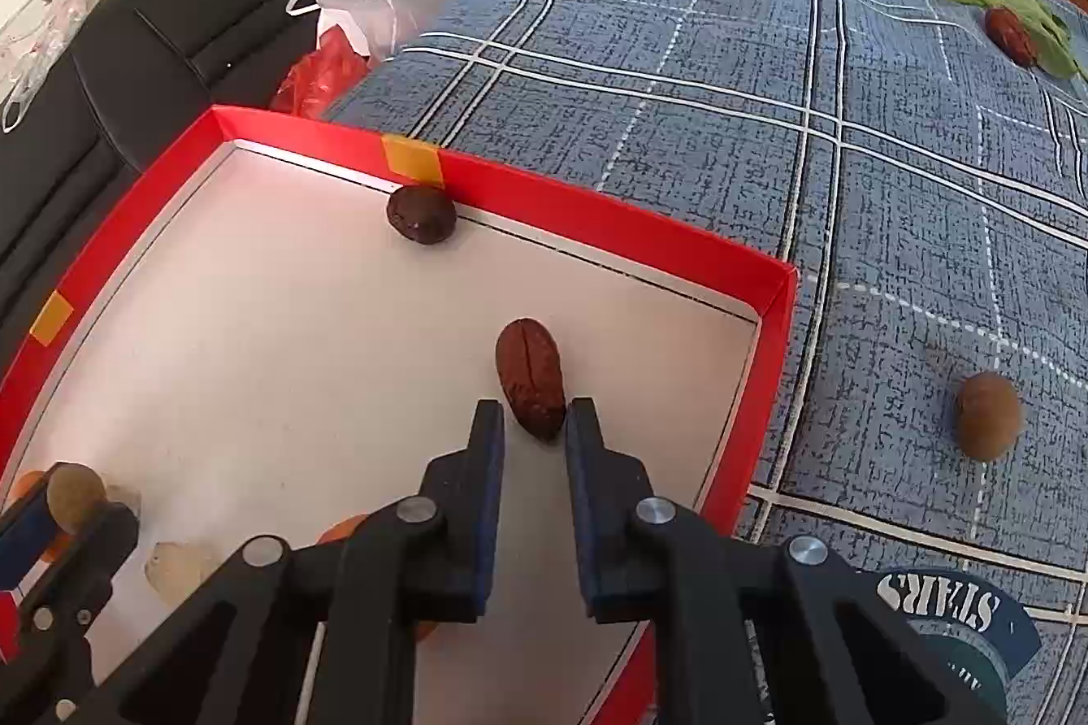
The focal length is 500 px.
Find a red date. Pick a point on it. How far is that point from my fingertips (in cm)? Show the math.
Where the fingertips would meet: pixel (534, 429), depth ≈ 12.9 cm
Red date: pixel (530, 379), depth ≈ 12.4 cm
Forward = object depth − fingertip depth = 12.4 − 12.9 = -0.5 cm
Right of the fingertips ≈ -0.1 cm
Down from the fingertips ≈ -1.5 cm
Straight-line distance = √(forward² + right² + down²) = √((-0.5)² + (-0.1)² + (-1.5)²) = 1.6 cm
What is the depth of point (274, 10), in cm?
73.0
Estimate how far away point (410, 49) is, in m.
0.241
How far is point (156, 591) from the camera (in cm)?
10.4
